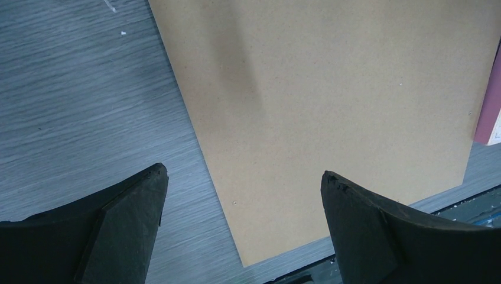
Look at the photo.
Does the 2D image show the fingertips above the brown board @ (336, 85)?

No.

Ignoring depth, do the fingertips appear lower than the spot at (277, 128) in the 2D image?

Yes.

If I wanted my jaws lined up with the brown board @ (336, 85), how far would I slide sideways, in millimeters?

80 mm right, more or less.

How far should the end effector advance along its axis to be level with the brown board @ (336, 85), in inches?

Still 4.0 in.

